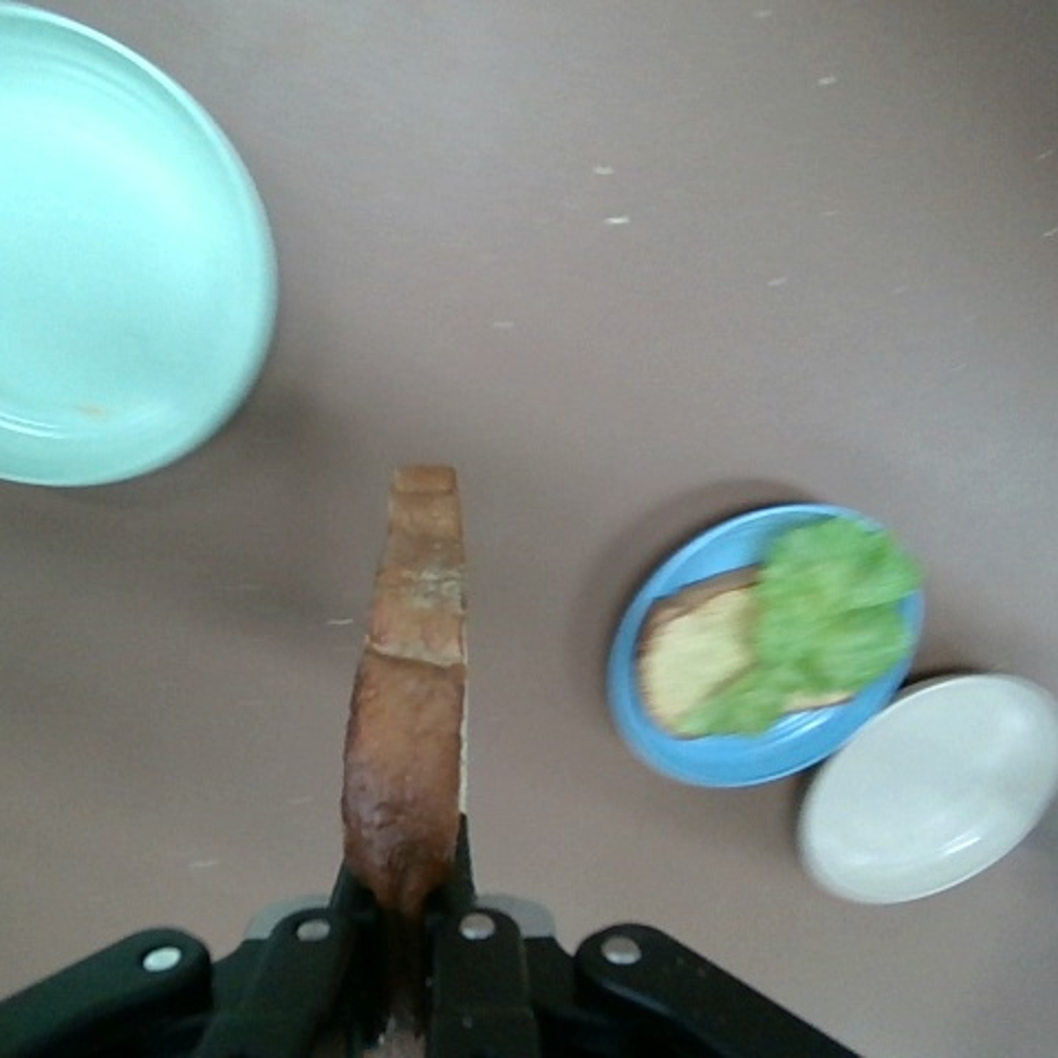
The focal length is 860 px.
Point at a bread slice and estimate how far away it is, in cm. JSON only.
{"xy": [695, 638], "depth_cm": 49.8}
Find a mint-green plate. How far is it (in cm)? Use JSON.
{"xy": [14, 243], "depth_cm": 38.0}
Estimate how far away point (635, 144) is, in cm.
41.0
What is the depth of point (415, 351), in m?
0.43
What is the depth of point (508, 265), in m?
0.42
